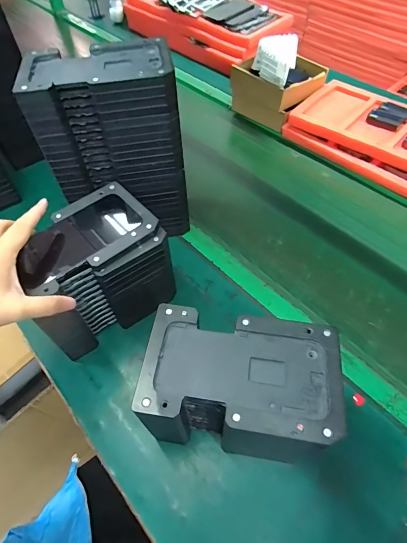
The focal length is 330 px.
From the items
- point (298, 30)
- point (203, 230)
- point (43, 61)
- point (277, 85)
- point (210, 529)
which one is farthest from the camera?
point (298, 30)

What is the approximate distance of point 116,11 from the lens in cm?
121.8

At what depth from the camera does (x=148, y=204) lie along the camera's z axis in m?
0.541

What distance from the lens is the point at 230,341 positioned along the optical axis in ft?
1.105

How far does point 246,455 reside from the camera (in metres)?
0.415

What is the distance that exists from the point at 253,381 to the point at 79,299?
0.819 ft

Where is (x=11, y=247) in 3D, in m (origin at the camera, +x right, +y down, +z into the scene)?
(-0.203, -0.025, 0.347)

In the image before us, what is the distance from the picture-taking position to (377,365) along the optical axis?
46.2 centimetres

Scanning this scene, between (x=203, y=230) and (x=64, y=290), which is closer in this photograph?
(x=64, y=290)

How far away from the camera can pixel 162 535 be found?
36.3 cm

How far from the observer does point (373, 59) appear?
166.5 cm

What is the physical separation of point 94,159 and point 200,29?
2.539ft

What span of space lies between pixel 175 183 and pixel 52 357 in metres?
0.323

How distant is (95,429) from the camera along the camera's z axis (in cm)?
42.7

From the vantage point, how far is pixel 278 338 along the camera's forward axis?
0.335m

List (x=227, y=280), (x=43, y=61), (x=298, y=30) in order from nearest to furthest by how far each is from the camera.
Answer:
1. (x=43, y=61)
2. (x=227, y=280)
3. (x=298, y=30)

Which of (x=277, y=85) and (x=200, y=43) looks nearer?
(x=277, y=85)

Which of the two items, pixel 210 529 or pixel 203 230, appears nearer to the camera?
pixel 210 529

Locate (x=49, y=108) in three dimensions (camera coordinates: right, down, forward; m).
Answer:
(-0.185, -0.195, 0.393)

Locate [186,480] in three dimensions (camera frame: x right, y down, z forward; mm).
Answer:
(-21, 252, 395)

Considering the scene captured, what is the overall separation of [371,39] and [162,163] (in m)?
1.755

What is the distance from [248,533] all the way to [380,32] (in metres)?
2.039

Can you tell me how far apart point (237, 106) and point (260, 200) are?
305 millimetres
